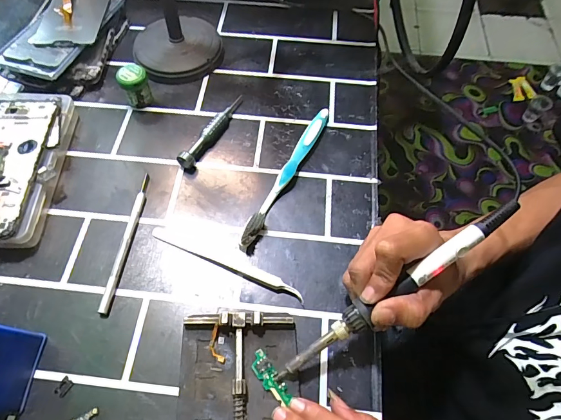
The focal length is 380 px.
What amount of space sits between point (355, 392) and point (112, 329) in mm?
199

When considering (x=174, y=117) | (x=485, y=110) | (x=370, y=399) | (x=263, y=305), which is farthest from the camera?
(x=485, y=110)

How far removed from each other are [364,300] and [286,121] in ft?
0.751

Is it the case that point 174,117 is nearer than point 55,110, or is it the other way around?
point 55,110

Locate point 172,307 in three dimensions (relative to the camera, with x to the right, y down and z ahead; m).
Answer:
(-0.091, 0.082, 0.310)

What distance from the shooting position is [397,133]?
149.6cm

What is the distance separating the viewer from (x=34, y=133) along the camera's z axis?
0.356 meters

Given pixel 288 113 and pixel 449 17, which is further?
pixel 449 17

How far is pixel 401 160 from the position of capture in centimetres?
141.7

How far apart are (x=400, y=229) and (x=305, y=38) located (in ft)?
1.050

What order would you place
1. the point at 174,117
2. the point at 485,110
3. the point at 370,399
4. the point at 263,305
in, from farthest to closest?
1. the point at 485,110
2. the point at 174,117
3. the point at 263,305
4. the point at 370,399

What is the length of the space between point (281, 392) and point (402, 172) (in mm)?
1226

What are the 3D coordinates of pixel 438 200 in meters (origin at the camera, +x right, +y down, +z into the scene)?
(0.543, -0.032, 1.319)

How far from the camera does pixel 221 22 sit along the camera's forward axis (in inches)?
19.57

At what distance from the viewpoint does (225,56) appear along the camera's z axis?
464 mm

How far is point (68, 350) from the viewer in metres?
0.288

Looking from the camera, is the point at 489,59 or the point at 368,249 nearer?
the point at 368,249

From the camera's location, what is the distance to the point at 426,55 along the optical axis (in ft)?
5.447

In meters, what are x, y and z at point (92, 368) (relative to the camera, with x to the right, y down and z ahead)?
(-0.146, 0.123, 0.281)

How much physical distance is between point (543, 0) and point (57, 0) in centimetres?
232.6

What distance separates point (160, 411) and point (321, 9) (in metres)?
0.509

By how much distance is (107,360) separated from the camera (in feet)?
0.934

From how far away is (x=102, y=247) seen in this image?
33.6 centimetres
